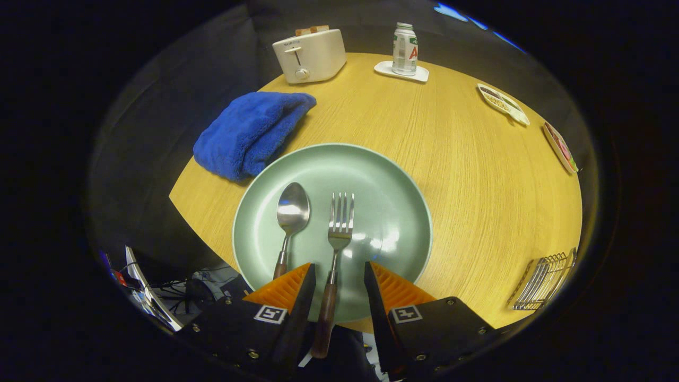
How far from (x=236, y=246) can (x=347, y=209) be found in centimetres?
13.0

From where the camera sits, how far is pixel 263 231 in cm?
18.0

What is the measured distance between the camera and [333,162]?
7.76 inches

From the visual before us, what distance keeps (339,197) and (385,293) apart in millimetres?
121

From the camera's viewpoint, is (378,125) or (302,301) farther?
(378,125)

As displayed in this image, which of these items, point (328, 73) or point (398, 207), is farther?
point (328, 73)

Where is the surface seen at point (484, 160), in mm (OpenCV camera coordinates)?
(217, -66, 197)

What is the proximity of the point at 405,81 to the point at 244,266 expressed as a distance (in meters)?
0.491

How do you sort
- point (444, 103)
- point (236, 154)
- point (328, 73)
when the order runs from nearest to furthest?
point (236, 154) → point (444, 103) → point (328, 73)

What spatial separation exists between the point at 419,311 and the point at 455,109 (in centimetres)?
37.4

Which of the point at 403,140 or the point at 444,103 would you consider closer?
the point at 403,140

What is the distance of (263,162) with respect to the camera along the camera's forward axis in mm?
198

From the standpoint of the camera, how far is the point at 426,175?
0.656 ft

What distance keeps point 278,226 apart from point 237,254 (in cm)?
6.0

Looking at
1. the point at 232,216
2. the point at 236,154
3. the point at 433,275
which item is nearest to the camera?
the point at 433,275

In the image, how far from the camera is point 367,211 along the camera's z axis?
0.177 metres

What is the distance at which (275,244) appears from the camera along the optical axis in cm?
17.3

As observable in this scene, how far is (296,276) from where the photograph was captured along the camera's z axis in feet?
0.393

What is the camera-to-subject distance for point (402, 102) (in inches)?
10.45

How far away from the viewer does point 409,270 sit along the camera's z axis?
5.26 inches

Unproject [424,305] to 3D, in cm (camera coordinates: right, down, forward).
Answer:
(4.1, 6.4, 6.6)

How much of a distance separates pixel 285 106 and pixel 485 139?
328 mm

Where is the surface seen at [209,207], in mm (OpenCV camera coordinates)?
(-212, 18, 215)
